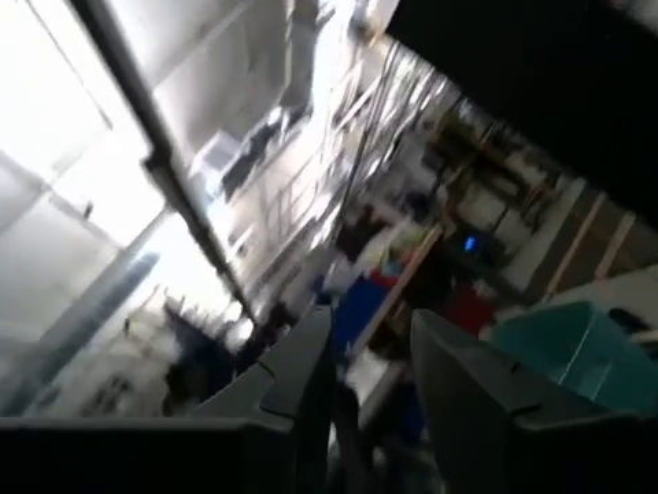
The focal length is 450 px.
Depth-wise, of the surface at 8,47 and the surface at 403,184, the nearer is the surface at 8,47.
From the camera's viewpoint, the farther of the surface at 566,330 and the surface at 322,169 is the surface at 322,169.
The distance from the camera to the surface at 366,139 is 18 feet.
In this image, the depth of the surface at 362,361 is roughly 5 feet.
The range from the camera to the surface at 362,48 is 15 feet.
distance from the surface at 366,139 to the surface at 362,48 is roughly 4 feet
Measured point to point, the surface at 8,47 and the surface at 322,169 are 12 feet apart.
